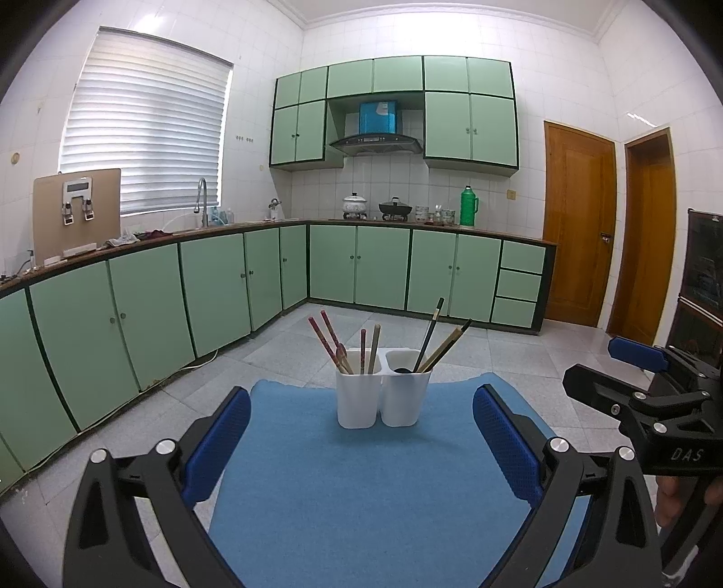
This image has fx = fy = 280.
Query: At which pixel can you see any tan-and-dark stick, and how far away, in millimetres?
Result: (443, 351), 392mm
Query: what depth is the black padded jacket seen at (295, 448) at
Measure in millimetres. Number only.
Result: black padded jacket not found
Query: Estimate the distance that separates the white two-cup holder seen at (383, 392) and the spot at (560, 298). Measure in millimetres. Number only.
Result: 2740
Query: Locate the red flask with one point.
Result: no red flask in view
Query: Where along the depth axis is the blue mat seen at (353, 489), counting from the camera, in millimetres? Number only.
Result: 319
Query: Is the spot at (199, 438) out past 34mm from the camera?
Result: yes
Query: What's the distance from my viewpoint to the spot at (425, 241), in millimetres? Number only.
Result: 2097
